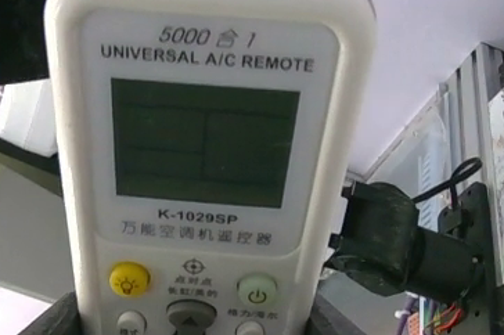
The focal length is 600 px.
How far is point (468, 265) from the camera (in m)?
0.549
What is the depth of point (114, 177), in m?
0.101
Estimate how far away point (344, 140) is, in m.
0.097
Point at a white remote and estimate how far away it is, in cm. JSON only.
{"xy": [212, 38], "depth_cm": 8.5}
